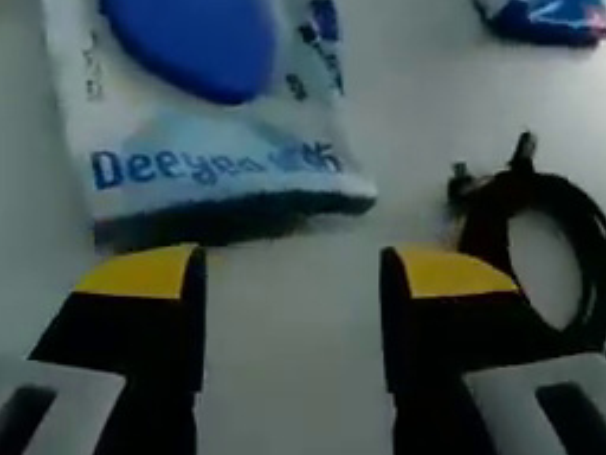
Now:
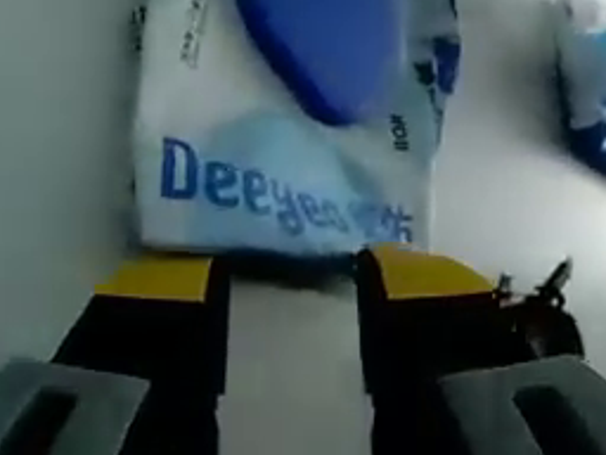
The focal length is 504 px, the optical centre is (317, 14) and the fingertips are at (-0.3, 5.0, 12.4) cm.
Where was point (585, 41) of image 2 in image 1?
out of view
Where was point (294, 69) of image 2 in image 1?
[189, 77]
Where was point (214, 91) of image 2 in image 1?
[121, 111]
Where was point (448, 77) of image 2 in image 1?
[331, 28]
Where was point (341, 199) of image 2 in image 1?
[259, 153]
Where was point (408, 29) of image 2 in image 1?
[282, 6]
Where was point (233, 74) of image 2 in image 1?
[133, 96]
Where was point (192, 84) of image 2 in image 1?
[103, 112]
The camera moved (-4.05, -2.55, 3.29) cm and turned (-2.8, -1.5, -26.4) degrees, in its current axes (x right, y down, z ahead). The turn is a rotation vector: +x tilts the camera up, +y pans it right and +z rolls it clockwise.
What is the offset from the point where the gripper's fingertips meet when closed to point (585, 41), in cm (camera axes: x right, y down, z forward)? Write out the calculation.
Same point in image 1: out of view, so can't triangulate
Depth by eye ~ 25.9 cm
Right of the camera ~ 15.4 cm
Down from the camera ~ 1.6 cm
From the fingertips = (right, down, depth) - fingertips = (15.4, 1.6, 25.9) - (-0.3, 5.0, 12.4) = (15.7, -3.4, 13.5) cm
Would closing now pinch that exact spot? no
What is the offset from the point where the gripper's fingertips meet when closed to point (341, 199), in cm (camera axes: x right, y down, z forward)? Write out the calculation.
Same point in image 1: (259, 153)
Lens distortion: small
Corrected for the turn = (259, 153) rotated by (2.8, 1.5, 26.4) degrees = (223, 91)
Disparity in x = 223 - 341 = -118 px
Pixels from centre = 223 - 317 = -94 px
Depth = (focal length * move right - pixels from centre * move ahead) / disparity = (504 * (-4.05) - (-94) * 3.29) / (-118) = (-2041.2 - (-309.26)) / (-118) = -1731.94 / (-118) = 14.7 cm
Right of the camera ~ 0.7 cm
Down from the camera ~ 5.7 cm
From the fingertips = (right, down, depth) - fingertips = (0.7, 5.7, 14.7) - (-0.3, 5.0, 12.4) = (1.0, 0.7, 2.3) cm
Would closing now pinch that exact spot? no
